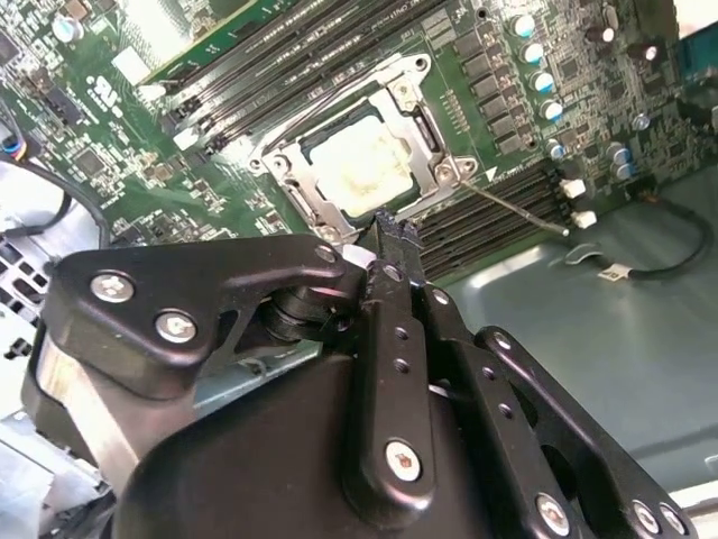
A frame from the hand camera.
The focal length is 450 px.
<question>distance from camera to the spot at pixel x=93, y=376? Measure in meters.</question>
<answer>0.066 m</answer>
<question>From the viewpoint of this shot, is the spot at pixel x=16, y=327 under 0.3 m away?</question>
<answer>Yes</answer>
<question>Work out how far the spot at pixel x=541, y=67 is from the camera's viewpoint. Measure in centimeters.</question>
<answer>20.1 cm</answer>
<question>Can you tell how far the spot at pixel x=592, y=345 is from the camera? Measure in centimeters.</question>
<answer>19.1 cm</answer>
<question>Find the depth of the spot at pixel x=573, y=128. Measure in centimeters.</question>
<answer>21.6 cm</answer>
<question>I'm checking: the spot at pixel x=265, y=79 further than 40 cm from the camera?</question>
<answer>No</answer>
